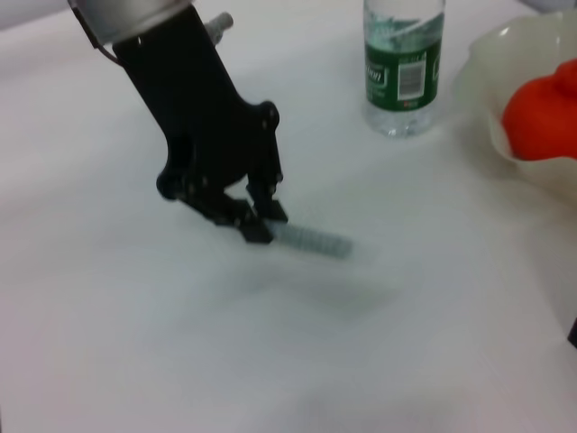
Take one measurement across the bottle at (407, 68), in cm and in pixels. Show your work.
Physical size ≈ 5.5 cm
Edges: (366, 68), (438, 68)
Size in pixels = 438 − 366 = 72 px
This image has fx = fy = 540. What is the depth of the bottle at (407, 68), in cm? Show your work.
Distance from the camera = focal length × physical size ÷ size in pixels = 540 × 5.5 ÷ 72 = 41.2 cm
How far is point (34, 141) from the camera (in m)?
0.53
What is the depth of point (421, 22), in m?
0.39
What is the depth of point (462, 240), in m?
0.39
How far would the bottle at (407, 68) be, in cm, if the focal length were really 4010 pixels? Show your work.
Distance from the camera = focal length × physical size ÷ size in pixels = 4010 × 5.5 ÷ 72 = 306.3 cm
